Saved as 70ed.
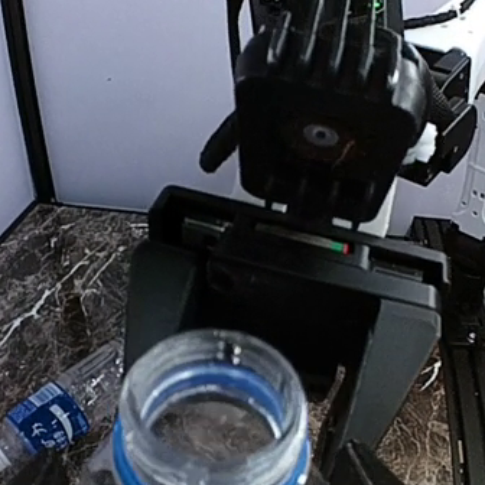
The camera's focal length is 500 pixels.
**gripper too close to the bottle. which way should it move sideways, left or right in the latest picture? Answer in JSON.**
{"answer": "right"}

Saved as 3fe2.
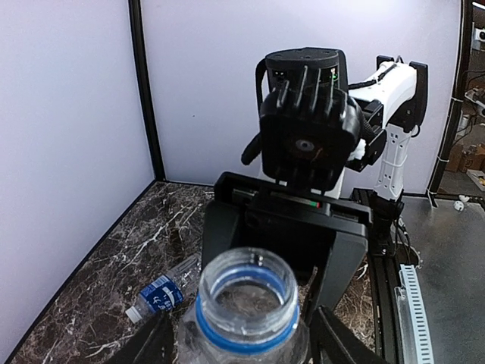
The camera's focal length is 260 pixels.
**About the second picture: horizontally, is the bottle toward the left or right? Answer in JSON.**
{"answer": "left"}

